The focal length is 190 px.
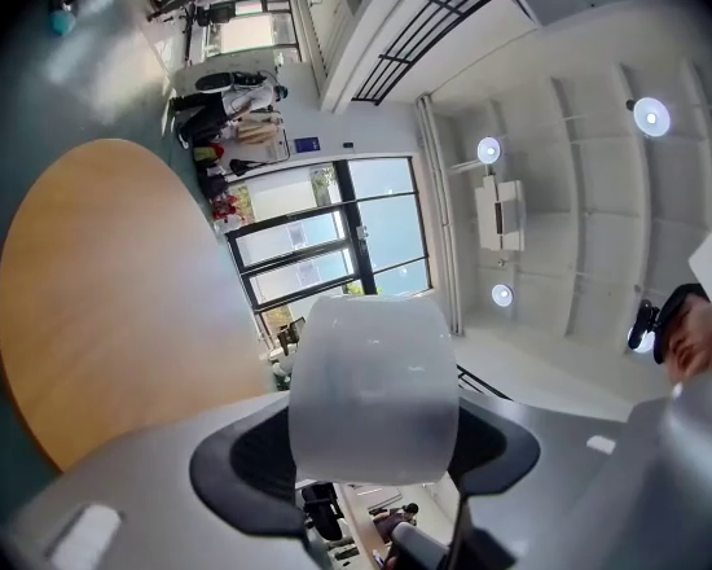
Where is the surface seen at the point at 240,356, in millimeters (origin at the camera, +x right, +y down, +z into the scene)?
(-459, 277, 681)

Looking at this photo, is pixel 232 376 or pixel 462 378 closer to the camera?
pixel 232 376

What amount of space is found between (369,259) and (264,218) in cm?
237.5

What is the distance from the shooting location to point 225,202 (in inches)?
115.85

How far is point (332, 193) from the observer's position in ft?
12.899

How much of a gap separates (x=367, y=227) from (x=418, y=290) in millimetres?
2239

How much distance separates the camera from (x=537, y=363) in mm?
3023

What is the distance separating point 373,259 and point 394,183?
193.1cm

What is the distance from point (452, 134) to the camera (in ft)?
13.879

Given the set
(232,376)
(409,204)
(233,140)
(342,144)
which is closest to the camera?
(232,376)

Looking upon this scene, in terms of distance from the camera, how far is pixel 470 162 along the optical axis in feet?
11.969

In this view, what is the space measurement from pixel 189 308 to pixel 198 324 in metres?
0.053

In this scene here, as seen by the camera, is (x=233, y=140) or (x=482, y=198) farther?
(x=482, y=198)

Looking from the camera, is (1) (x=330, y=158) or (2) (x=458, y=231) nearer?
(1) (x=330, y=158)

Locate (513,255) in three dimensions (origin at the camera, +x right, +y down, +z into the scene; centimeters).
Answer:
(391.2, -78.6, 405.2)

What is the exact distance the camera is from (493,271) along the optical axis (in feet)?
15.369

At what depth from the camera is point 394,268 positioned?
4.776 metres

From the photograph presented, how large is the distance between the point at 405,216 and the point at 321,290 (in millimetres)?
2729

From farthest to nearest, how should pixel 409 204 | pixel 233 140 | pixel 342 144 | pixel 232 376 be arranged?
pixel 409 204 > pixel 342 144 > pixel 233 140 > pixel 232 376

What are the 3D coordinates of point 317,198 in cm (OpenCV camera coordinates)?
(-78.9, -177.4, 384.5)

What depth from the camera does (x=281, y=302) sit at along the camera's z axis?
392.7cm

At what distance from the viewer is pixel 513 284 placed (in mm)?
4223

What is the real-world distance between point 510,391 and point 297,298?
468.8 centimetres
